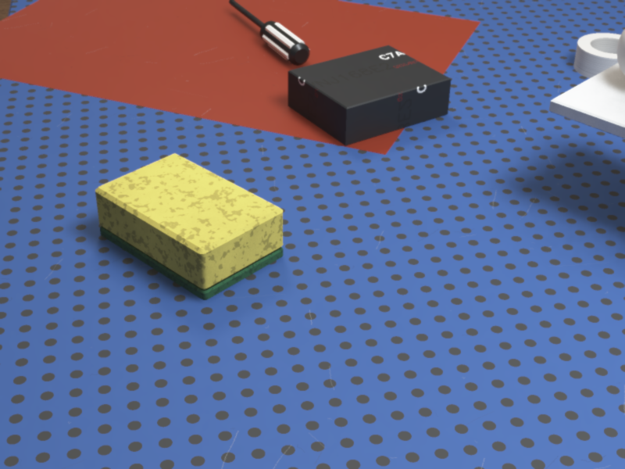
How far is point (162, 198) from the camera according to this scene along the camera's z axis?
0.524 m

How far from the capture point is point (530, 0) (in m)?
0.879

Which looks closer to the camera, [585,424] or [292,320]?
[585,424]

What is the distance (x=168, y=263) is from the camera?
509 mm

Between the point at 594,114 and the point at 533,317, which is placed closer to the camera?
the point at 533,317

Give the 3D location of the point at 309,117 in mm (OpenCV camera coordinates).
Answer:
(-2, -80, 669)

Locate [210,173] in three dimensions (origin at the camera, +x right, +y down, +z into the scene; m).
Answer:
(-0.057, -0.034, 0.548)

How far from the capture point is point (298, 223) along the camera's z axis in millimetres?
563

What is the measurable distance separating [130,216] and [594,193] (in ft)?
0.914

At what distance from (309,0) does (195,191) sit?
39.2 centimetres

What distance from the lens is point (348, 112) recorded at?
62.9 cm

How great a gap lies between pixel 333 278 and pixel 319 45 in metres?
0.318

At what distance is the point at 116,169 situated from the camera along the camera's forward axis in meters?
0.613

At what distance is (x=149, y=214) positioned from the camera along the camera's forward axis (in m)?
0.511

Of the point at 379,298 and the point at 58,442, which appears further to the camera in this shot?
the point at 379,298

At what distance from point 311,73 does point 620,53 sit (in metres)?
0.212

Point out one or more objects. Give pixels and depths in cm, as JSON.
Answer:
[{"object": "box", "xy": [368, 94], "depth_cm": 64.4}, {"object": "screwdriver", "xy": [279, 38], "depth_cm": 75.4}]

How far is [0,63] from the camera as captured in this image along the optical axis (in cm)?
74.7
